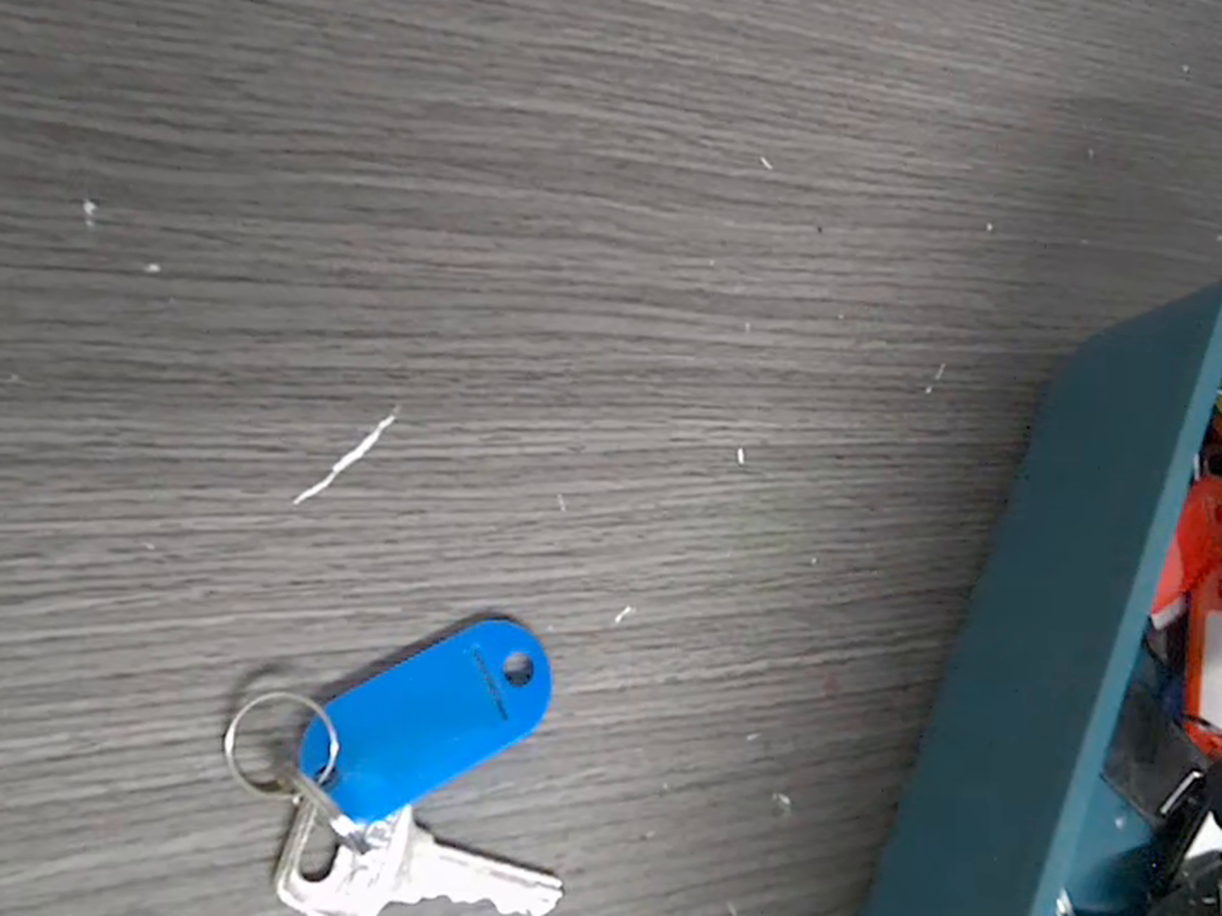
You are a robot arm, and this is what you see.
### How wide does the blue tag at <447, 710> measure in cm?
2.2 centimetres

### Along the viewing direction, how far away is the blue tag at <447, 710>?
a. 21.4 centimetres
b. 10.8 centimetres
a

